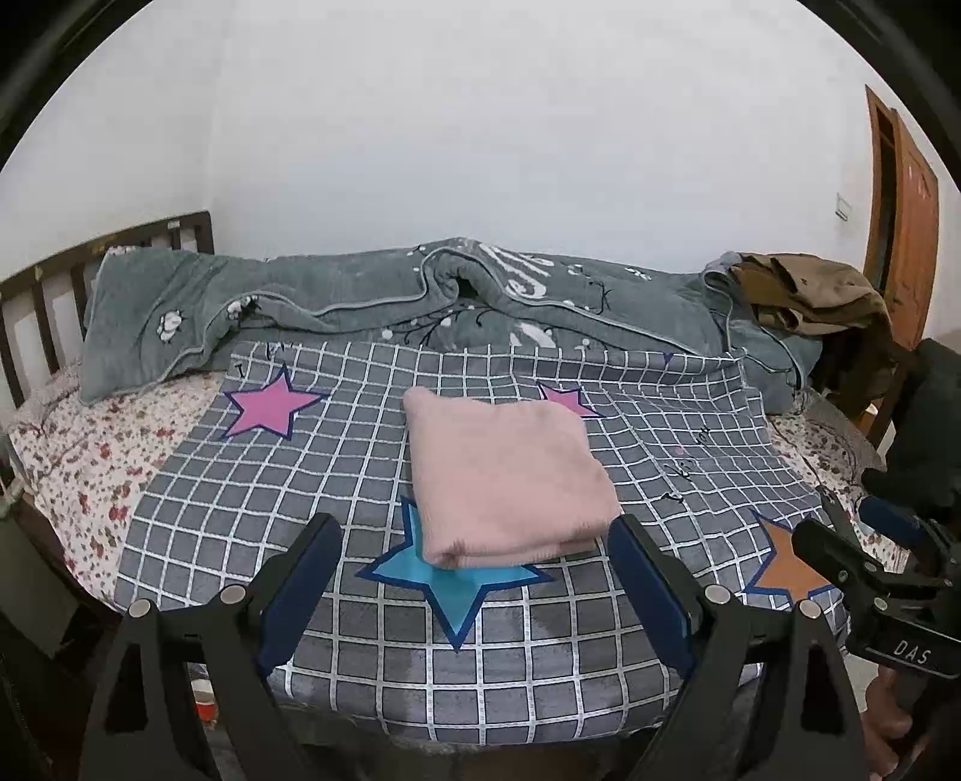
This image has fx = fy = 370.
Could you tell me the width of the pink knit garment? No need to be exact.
about 20 cm
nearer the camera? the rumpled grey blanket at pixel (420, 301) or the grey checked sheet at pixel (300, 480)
the grey checked sheet
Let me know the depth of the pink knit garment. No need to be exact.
about 36 cm
